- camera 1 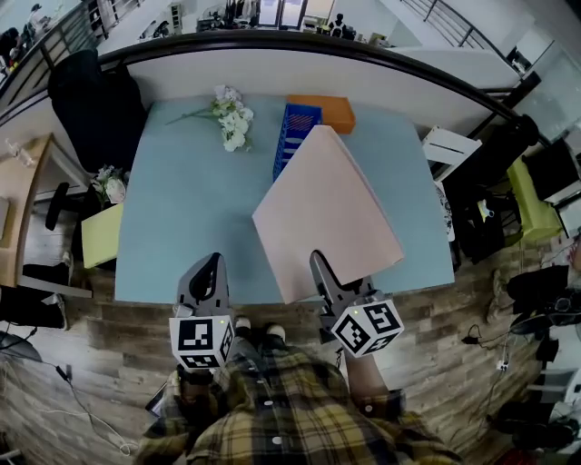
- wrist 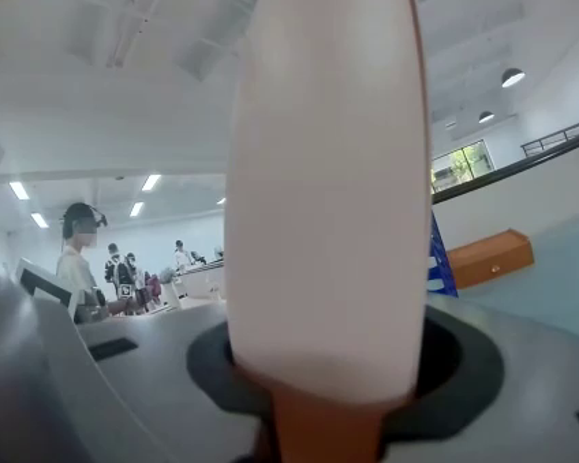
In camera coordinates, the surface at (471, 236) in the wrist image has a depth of 1.8 ft.
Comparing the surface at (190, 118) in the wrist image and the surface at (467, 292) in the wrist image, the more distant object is the surface at (190, 118) in the wrist image.
